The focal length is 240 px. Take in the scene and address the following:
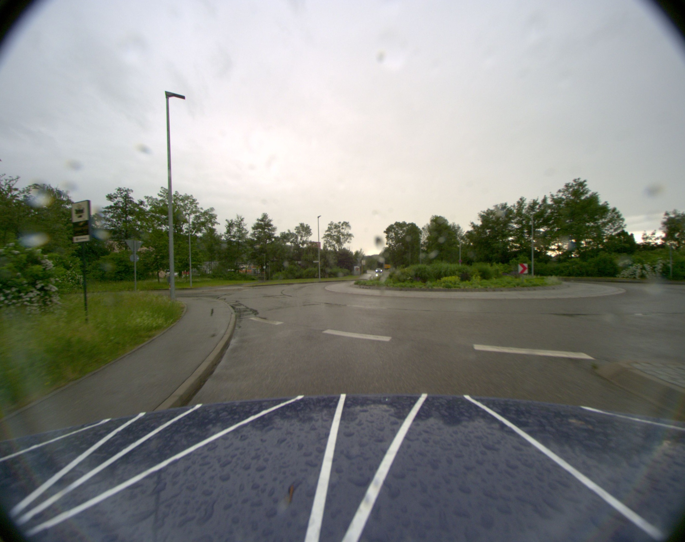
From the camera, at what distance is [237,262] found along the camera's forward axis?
48.7m

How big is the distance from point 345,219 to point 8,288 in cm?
7085

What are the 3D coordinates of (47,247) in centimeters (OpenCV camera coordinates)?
(-1086, -97, 881)

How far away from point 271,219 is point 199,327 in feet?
187

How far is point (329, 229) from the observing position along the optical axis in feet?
238

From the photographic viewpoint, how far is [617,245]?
28.1 metres

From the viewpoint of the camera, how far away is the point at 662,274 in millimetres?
21296

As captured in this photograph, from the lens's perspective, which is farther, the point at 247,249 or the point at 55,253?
the point at 247,249

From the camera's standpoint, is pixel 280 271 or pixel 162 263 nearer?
pixel 162 263

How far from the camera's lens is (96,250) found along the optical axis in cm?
3714

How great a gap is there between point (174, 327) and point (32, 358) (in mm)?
2891

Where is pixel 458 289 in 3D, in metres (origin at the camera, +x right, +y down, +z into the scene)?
(5.83, 0.79, 12.26)

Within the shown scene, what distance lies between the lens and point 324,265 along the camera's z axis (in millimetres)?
48288

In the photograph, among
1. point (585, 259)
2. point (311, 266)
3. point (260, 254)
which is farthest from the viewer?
point (260, 254)

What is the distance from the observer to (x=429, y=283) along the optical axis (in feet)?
48.0

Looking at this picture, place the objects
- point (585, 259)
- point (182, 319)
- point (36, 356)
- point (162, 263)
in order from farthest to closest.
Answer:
point (585, 259)
point (162, 263)
point (182, 319)
point (36, 356)

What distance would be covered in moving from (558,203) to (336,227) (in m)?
50.0

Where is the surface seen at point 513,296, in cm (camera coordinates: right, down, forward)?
(771, 102, 1095)

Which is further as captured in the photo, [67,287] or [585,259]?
[585,259]

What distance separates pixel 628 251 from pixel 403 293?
121 feet

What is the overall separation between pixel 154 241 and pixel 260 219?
3212 centimetres

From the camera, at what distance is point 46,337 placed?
4526 mm

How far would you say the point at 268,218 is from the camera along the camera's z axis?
193ft
